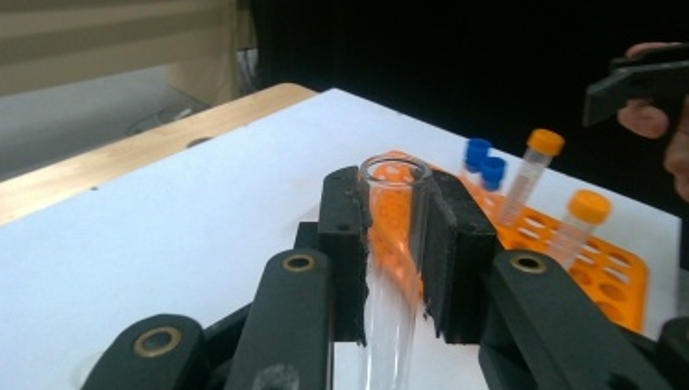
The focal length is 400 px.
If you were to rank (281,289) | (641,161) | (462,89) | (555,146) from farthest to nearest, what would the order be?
(462,89)
(641,161)
(555,146)
(281,289)

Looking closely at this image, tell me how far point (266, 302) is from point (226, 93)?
6.335 feet

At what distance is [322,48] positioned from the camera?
147.1 centimetres

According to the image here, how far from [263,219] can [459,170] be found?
0.24m

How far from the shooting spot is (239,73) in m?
1.80

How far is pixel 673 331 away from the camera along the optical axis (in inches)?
2.37

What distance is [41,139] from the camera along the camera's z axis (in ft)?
5.28

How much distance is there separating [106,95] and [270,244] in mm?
2009

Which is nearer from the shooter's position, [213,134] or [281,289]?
[281,289]

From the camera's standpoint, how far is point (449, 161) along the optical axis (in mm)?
501

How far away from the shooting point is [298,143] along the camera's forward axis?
0.50 meters

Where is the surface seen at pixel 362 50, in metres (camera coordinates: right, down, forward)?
(0.062, -0.486, 1.346)

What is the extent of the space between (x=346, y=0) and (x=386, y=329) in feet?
4.60

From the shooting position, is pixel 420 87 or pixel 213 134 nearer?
pixel 213 134

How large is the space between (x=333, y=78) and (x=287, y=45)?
20.2cm

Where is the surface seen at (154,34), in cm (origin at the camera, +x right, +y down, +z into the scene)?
(-72.4, -61.2, 151.2)

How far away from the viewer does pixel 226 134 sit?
0.50 metres

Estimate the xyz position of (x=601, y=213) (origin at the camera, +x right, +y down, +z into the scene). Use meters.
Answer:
(0.144, 0.010, 0.222)

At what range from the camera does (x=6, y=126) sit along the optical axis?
158.1 centimetres

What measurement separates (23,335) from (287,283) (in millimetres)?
290

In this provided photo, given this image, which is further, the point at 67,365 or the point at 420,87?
the point at 420,87

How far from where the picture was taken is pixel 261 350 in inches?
2.11

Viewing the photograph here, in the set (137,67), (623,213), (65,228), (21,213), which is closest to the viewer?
(65,228)
